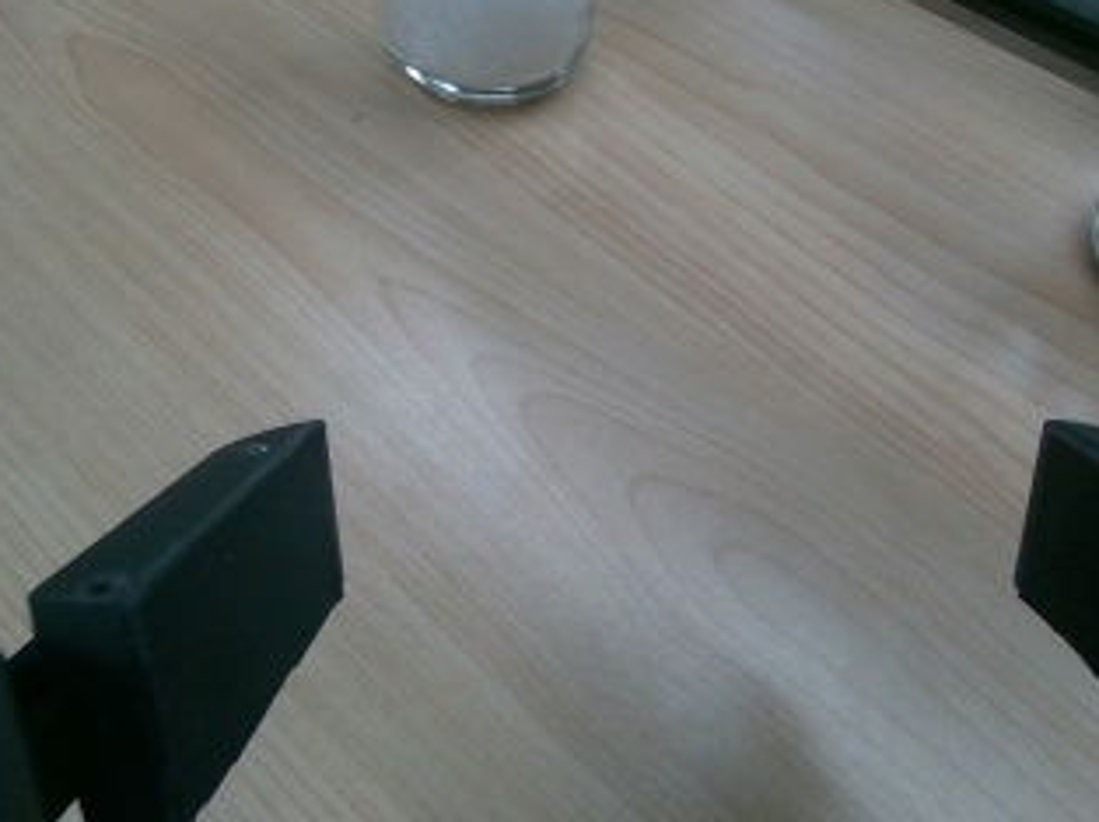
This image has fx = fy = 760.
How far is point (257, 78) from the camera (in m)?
0.211
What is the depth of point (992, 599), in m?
0.151
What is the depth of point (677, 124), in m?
0.219
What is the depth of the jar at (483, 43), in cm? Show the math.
Physical size ≈ 5.3 cm
Opposite edges: (386, 43), (586, 43)
Size in the image = 586 - 386 = 200 px
Depth = focal length · physical size / size in the image = 760 · 5.3 / 200 = 20.1 cm
